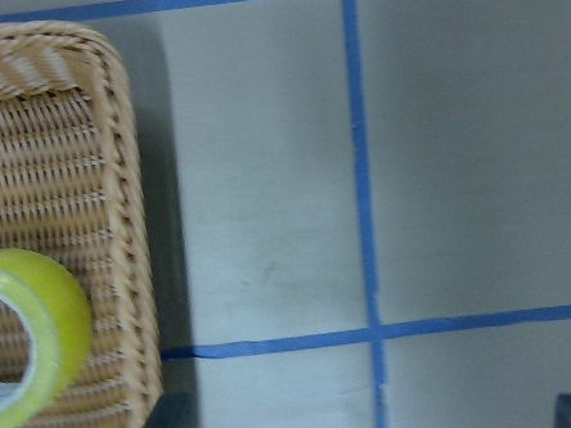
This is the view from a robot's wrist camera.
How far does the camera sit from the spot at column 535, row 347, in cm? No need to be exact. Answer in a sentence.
The depth is 41 cm.
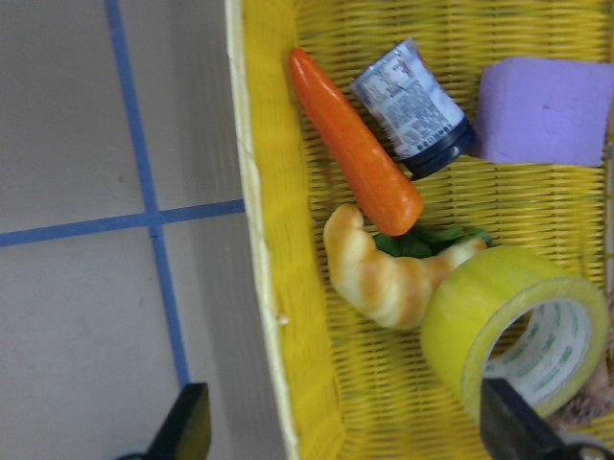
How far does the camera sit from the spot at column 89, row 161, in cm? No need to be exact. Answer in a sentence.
The depth is 33 cm.
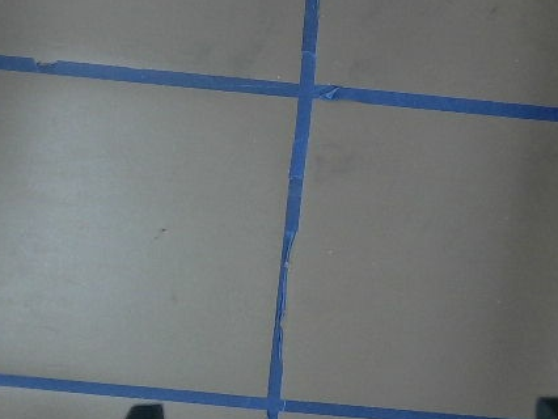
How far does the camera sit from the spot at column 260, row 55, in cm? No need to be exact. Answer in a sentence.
The depth is 42 cm.
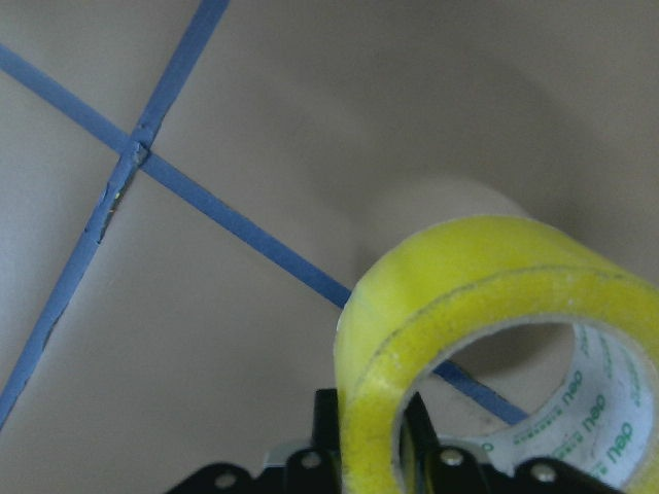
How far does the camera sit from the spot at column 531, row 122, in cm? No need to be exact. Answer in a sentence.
The depth is 19 cm.
